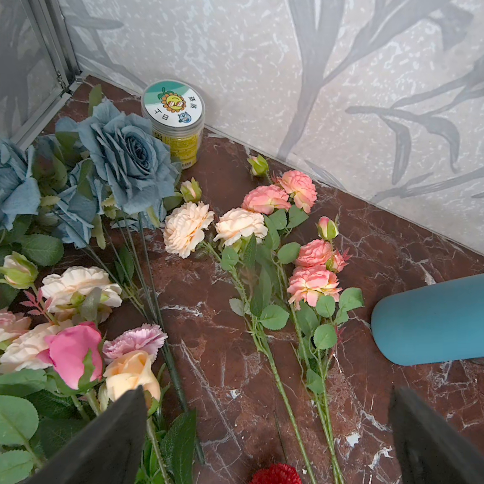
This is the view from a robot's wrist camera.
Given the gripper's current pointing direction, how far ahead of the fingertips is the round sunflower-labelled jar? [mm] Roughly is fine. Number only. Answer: 359
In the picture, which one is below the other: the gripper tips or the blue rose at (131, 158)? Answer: the gripper tips
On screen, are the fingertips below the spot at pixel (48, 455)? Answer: no
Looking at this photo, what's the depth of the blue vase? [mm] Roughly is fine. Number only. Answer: 303
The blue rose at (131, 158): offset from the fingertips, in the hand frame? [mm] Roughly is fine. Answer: left: 133, up: 33, forward: 219
